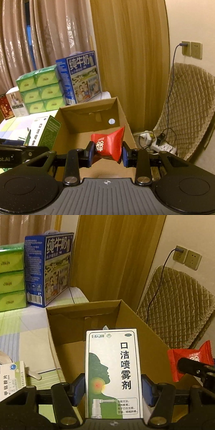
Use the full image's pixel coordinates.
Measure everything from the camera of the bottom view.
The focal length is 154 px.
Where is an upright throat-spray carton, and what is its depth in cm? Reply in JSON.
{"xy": [113, 373], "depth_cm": 14.6}
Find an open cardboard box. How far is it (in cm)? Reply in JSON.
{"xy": [153, 350], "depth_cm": 35.3}
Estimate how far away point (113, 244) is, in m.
0.672
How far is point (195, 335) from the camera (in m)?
0.657
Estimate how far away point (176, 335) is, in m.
0.753
